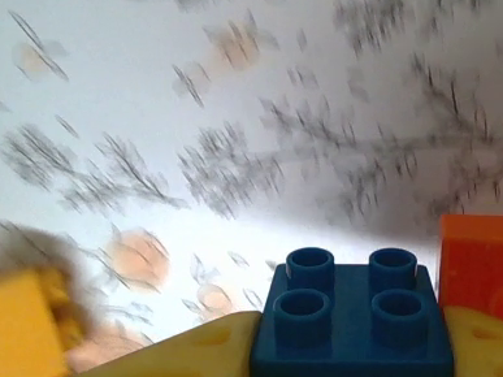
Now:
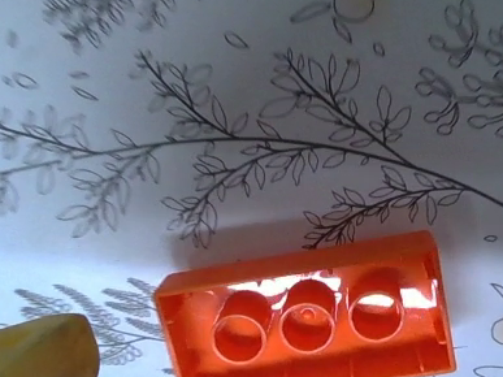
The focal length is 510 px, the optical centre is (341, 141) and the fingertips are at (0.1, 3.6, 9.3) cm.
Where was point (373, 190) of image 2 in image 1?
out of view
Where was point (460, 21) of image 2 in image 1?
out of view
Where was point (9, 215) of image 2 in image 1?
[274, 195]
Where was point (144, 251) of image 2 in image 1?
[391, 240]
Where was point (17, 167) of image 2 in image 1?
[287, 150]
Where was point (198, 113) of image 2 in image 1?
[460, 115]
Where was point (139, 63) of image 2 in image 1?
[412, 66]
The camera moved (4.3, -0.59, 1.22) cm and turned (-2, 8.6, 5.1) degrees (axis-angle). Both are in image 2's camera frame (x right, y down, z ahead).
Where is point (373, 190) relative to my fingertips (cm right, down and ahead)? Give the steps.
Same point in image 1: out of view, so can't triangulate
Depth ≈ 12.1 cm
Right of the camera = (x - centre x) · depth / focal length = (373 - 341) · 12.1 / 510 = 0.8 cm
Down from the camera = (y - centre y) · depth / focal length = (190 - 141) · 12.1 / 510 = 1.2 cm
From the fingertips = (right, down, depth) - fingertips = (0.8, 1.2, 12.1) - (0.1, 3.6, 9.3) = (0.7, -2.4, 2.8) cm
Between the fingers? no
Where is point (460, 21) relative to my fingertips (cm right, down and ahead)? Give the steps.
Same point in image 1: out of view, so can't triangulate
Depth ≈ 11.4 cm
Right of the camera = (x - centre x) · depth / focal length = (460 - 341) · 11.4 / 510 = 2.7 cm
Down from the camera = (y - centre y) · depth / focal length = (21 - 141) · 11.4 / 510 = -2.7 cm
From the fingertips = (right, down, depth) - fingertips = (2.7, -2.7, 11.4) - (0.1, 3.6, 9.3) = (2.6, -6.3, 2.1) cm
Between the fingers? no
